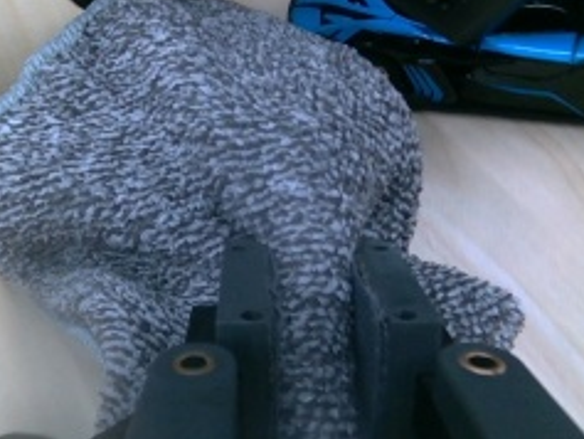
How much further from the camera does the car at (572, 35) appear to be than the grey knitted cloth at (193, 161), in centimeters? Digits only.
5.3

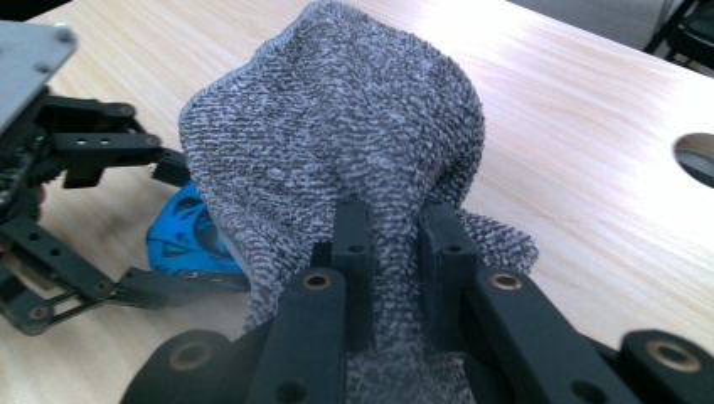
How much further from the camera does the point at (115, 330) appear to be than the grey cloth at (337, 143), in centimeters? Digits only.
8.8

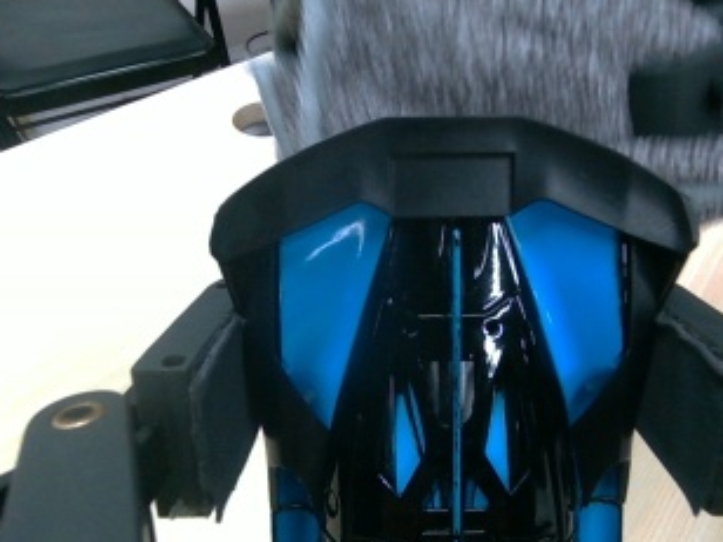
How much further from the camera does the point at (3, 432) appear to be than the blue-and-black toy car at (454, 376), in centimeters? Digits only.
16.8

